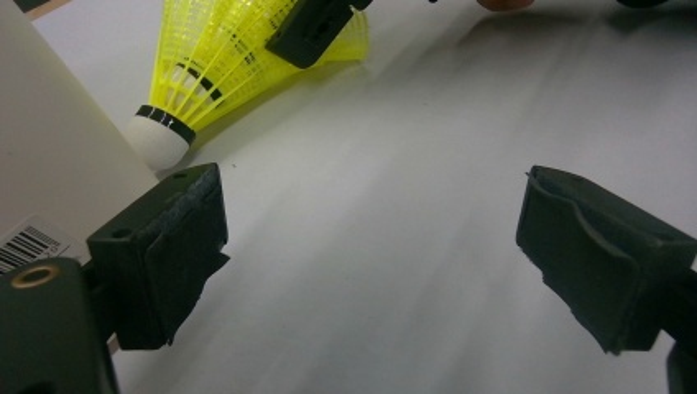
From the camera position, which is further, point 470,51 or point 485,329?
point 470,51

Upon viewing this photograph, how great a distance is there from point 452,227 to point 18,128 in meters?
0.133

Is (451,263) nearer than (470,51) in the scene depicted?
Yes

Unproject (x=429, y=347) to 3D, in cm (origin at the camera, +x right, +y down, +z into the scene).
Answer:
(2.6, 4.8, 11.4)

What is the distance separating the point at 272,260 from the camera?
140mm

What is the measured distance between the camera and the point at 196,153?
183 mm

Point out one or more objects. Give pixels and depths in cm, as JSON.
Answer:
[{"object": "shuttlecock", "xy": [221, 56], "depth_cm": 16.9}]

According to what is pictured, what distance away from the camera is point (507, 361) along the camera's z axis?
109 mm

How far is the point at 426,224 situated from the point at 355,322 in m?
0.047

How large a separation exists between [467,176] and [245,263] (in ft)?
0.323

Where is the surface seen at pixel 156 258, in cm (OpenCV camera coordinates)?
(-3.7, 1.2, 6.9)

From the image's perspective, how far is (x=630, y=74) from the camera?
0.176 meters

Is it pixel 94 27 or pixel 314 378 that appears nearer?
pixel 314 378

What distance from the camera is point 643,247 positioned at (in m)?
0.061

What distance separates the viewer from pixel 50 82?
0.087 metres

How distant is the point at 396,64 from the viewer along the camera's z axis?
8.08 inches

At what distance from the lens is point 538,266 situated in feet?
0.287

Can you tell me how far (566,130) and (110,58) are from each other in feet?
0.963
